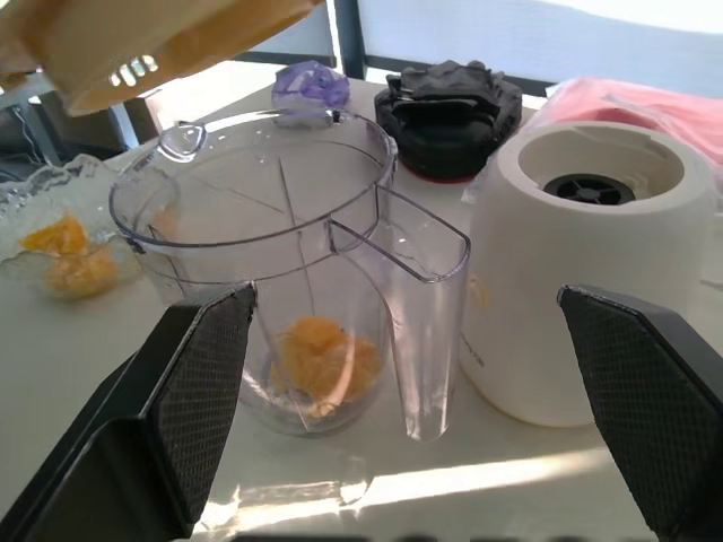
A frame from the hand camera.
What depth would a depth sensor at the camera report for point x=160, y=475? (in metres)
0.061 m
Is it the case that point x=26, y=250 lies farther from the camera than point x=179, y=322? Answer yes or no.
yes
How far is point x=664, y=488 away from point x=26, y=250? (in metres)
0.543 m
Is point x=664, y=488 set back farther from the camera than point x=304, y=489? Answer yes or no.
no
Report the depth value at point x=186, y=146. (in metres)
0.233 m
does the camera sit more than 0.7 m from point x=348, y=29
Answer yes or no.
yes
